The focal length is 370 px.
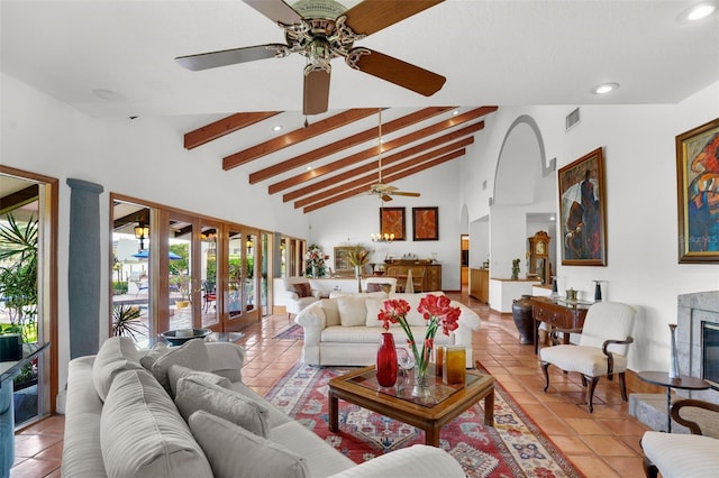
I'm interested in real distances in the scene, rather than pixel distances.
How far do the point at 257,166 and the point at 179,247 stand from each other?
253 cm

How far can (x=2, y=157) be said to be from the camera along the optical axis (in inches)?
99.0

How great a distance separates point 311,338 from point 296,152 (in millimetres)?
3859

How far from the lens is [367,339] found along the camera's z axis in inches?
160

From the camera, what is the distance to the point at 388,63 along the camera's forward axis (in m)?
1.88

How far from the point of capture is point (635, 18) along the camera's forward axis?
193cm

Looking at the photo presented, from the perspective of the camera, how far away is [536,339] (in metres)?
4.69

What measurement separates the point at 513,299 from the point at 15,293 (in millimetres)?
7340

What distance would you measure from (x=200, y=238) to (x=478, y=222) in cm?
738

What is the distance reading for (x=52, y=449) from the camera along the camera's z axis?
2.46 meters

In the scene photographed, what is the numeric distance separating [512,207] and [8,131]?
776 centimetres

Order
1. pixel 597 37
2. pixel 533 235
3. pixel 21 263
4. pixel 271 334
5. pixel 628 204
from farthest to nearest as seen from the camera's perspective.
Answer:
pixel 533 235, pixel 271 334, pixel 628 204, pixel 21 263, pixel 597 37

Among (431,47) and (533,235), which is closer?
(431,47)

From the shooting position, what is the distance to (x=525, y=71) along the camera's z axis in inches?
99.4

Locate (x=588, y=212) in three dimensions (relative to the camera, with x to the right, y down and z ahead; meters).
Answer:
(2.62, -0.30, 4.22)

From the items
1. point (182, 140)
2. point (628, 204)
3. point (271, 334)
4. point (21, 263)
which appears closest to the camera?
point (21, 263)

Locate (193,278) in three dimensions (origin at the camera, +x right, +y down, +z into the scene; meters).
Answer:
(-2.36, 0.57, 5.24)

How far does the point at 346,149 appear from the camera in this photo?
7664 millimetres

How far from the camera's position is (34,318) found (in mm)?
2885

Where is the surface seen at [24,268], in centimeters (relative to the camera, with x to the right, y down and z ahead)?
(-258, 23, 283)

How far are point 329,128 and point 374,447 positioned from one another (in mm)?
4585

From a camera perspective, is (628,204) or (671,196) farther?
(628,204)

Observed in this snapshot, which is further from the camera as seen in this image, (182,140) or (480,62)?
(182,140)
